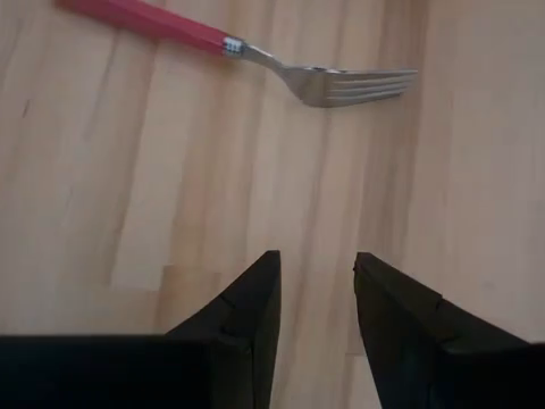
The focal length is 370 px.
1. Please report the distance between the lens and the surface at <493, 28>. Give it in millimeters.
Around 211 mm.
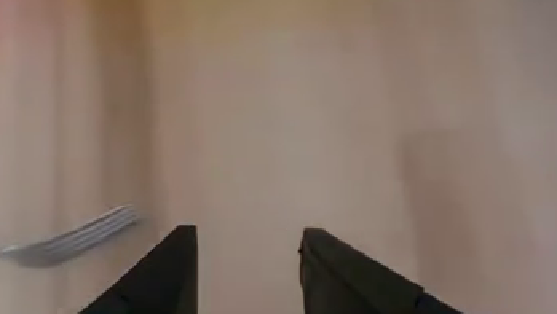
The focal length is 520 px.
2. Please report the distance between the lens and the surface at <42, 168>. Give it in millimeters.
Around 243 mm.
